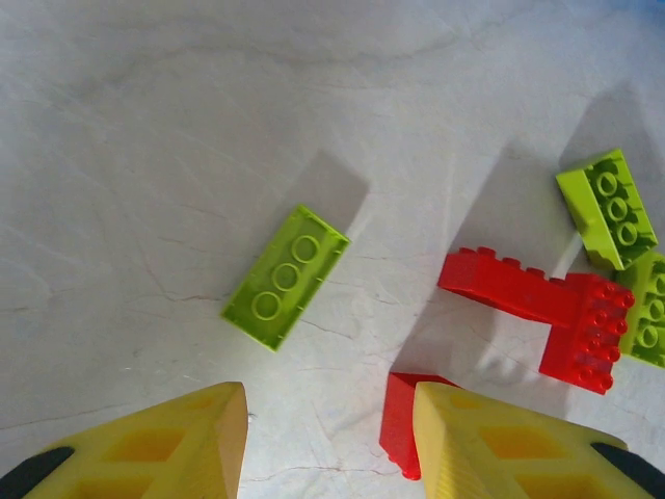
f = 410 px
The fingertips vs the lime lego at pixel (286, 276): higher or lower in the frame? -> lower
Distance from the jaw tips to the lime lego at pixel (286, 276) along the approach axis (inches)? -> 3.9 in
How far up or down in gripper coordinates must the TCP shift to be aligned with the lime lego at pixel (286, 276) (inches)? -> 0.9 in down
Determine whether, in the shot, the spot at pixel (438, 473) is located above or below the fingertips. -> below
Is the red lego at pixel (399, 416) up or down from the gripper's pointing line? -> down
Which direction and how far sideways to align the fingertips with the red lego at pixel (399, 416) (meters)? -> 0.035 m right
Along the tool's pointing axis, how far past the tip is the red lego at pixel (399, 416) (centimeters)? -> 7.3 cm
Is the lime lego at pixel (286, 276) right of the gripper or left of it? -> left
